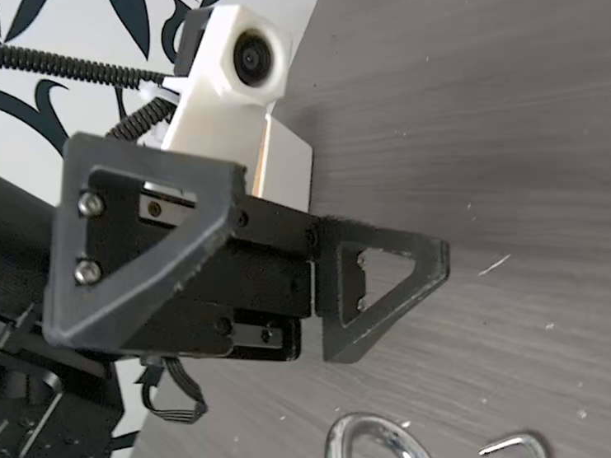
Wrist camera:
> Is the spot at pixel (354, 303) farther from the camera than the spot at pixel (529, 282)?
No.
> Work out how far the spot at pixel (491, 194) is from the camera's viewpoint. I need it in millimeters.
392 mm.
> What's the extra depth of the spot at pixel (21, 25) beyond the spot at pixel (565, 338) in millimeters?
366 mm.
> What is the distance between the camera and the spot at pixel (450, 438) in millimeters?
328 mm.
